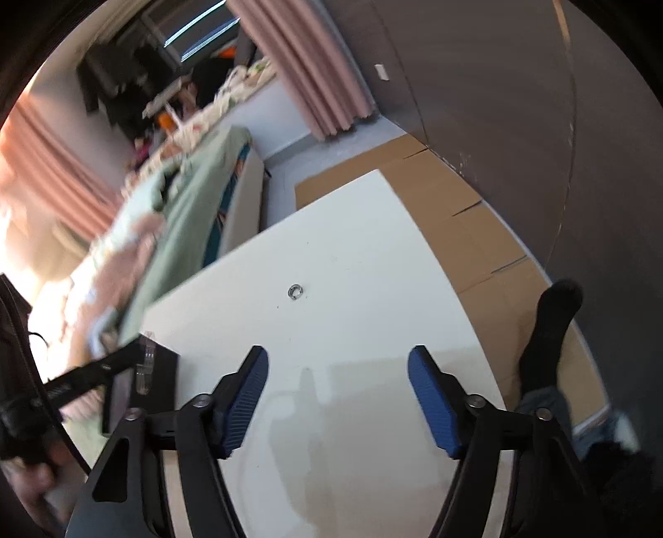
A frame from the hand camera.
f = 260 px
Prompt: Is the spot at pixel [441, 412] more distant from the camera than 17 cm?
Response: no

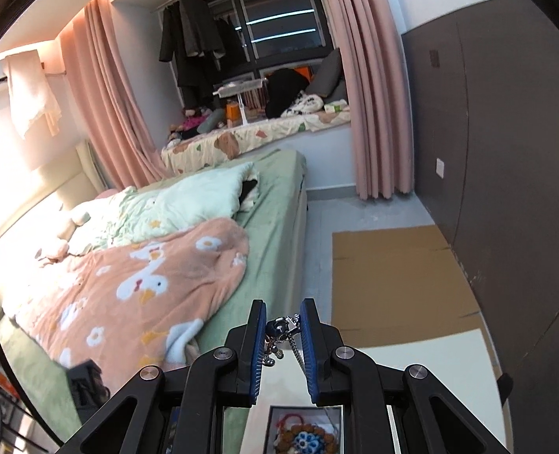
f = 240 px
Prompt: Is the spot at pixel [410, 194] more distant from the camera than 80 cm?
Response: yes

